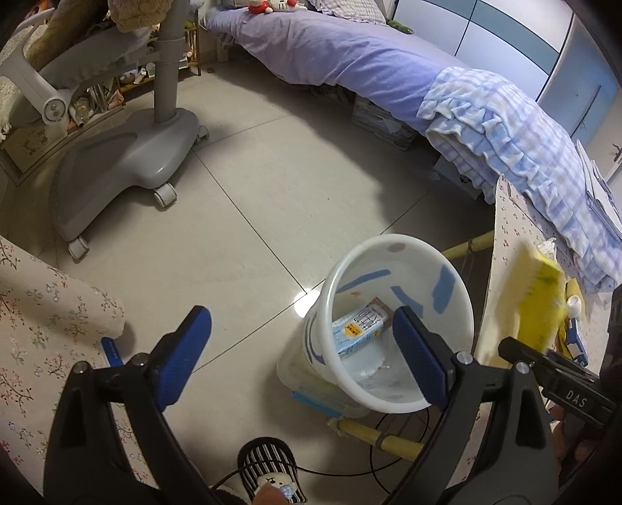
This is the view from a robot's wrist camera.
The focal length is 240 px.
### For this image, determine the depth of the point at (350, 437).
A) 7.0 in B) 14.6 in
B)

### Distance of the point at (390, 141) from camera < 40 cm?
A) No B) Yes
A)

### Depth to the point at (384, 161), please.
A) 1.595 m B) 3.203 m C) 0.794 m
C)

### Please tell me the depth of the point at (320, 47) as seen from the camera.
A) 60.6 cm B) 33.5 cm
A)

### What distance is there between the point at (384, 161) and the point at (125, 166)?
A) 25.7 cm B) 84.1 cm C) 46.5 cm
B)

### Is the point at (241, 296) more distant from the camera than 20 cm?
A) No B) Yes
B)

